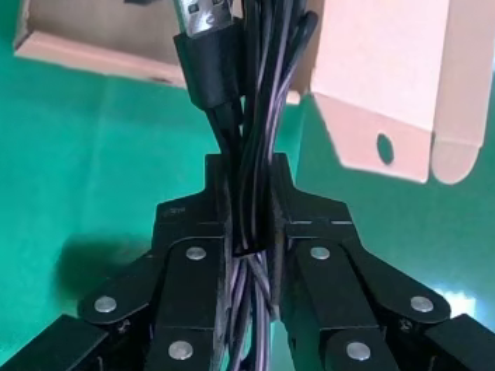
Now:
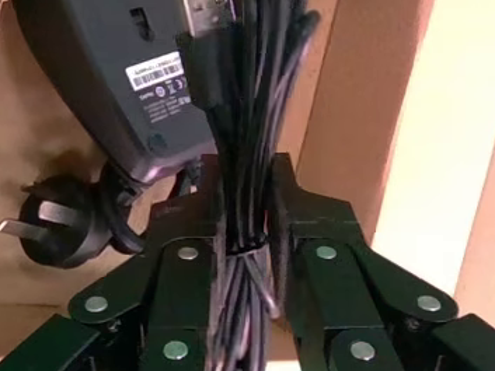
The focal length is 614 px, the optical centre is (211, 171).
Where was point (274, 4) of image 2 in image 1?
moved
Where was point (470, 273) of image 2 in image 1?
[447, 91]
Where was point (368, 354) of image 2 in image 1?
on the gripper
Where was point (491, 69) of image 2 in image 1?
out of view
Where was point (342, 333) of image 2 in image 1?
on the gripper
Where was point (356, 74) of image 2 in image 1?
out of view
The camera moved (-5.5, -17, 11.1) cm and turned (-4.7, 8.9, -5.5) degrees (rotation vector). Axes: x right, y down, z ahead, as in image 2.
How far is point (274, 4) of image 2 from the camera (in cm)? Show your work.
Same point in image 1: it moved, so can't triangulate
Depth by eye: about 13.2 cm
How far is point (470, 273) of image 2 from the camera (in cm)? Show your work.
Same point in image 1: (447, 91)
Lens distortion: small
With the camera's turn undone = (447, 91) rotated by (4.7, -8.9, 5.5) degrees = (354, 62)
Disparity in y = 62 - 273 = -211 px
Pixels from centre = 62 - 171 = -109 px
Depth = (focal length * move down - pixels from centre * move ahead) / disparity = (614 * (-17) - (-109) * 11.1) / (-211) = (-10438 - (-1209.9)) / (-211) = -9228.1 / (-211) = 43.7 cm
